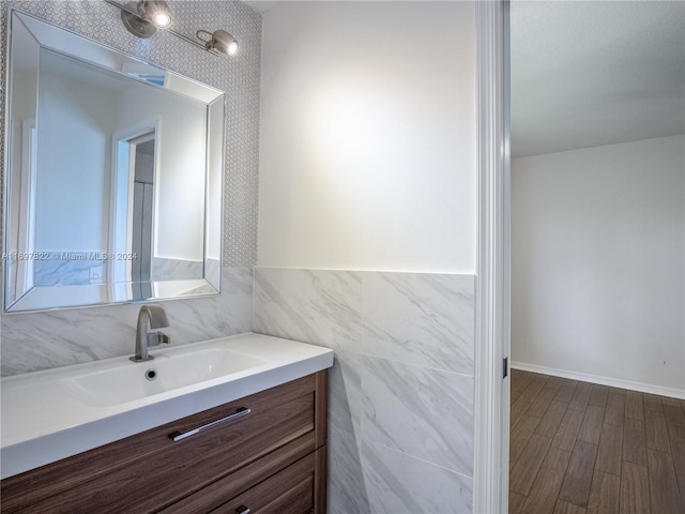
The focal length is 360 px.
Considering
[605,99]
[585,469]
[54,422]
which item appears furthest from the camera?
[605,99]

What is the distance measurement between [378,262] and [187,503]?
96 cm

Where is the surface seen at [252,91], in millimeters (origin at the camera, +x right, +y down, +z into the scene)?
(-451, -825, 1819)

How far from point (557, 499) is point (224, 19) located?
304cm

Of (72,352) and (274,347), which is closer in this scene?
(72,352)

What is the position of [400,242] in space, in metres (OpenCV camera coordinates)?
(0.22, -0.05, 1.36)

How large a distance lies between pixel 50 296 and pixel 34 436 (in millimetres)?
574

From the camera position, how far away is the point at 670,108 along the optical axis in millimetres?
3016

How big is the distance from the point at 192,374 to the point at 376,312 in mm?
749

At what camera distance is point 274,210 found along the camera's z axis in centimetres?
178

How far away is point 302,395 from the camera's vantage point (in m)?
1.36

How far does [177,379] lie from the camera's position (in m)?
1.36

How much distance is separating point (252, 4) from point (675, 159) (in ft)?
13.7

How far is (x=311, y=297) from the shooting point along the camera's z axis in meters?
1.59

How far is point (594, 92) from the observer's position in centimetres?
276

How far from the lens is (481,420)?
1149 mm

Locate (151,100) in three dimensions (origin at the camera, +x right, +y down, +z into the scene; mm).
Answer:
(-749, -615, 1430)

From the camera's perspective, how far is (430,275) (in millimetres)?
1259

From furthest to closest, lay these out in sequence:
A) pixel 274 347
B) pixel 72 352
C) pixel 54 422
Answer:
pixel 274 347, pixel 72 352, pixel 54 422

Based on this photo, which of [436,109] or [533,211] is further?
[533,211]

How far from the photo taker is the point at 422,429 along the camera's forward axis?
1.26 m

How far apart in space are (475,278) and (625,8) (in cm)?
180

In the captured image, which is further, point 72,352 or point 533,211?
point 533,211
